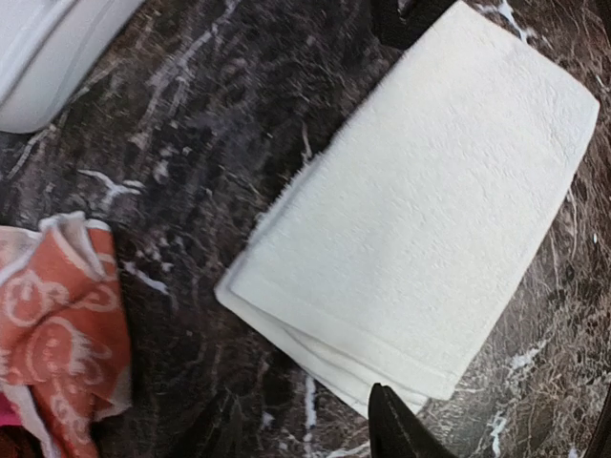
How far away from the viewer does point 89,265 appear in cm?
17.4

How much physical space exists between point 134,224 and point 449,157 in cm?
19.7

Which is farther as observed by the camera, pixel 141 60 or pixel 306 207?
pixel 141 60

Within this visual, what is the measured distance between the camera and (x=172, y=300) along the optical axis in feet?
0.610

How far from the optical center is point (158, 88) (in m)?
0.218

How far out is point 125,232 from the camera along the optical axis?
0.200 meters

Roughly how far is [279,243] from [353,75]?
11.8 centimetres

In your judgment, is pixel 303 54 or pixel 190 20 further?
pixel 190 20

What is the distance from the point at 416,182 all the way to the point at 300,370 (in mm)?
118

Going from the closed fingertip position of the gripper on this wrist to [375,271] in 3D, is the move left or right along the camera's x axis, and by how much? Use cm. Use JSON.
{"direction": "right", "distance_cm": 3.6}

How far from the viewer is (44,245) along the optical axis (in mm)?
153

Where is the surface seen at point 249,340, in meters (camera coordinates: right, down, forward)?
(-0.027, 0.061, 0.174)

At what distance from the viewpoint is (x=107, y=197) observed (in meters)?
0.208

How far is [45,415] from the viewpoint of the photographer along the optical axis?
0.537ft

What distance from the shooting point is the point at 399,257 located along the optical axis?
6.23 inches

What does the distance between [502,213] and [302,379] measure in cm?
14.2

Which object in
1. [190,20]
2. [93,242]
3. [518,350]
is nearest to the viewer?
[518,350]

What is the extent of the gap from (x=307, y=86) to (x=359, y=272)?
0.398 feet

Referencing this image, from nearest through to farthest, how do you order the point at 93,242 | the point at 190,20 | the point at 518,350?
1. the point at 518,350
2. the point at 93,242
3. the point at 190,20

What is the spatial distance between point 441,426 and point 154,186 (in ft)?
0.755

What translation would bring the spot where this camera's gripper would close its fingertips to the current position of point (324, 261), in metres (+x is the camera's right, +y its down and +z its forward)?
(0.011, -0.038, 0.071)

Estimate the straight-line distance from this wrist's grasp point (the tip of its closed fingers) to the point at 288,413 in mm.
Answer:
86

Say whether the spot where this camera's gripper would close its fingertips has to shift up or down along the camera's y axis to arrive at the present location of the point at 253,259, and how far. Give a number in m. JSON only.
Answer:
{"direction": "up", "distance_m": 0.039}

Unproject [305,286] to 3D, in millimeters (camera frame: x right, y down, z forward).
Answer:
(4, 28, 163)

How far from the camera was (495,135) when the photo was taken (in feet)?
0.517

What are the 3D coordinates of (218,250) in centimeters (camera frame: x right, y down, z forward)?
(-4.6, 1.2, 18.7)
